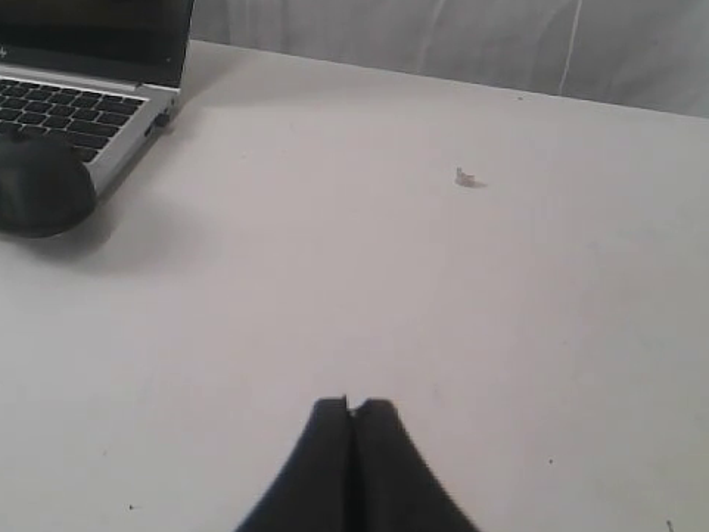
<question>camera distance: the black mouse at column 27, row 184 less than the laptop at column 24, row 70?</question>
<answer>Yes</answer>
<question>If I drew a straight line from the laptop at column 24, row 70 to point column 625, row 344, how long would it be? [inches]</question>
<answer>Roughly 20.0 inches</answer>
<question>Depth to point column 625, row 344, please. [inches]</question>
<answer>Roughly 16.8 inches</answer>
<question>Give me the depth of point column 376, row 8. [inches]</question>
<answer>Roughly 30.8 inches</answer>
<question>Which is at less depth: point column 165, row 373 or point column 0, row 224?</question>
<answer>Point column 165, row 373</answer>
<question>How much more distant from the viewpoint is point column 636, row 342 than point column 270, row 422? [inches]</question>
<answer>Roughly 3.0 inches</answer>
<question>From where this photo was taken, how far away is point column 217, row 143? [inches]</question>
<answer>Roughly 22.4 inches</answer>
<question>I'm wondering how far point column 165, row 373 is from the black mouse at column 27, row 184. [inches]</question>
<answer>Roughly 5.7 inches</answer>
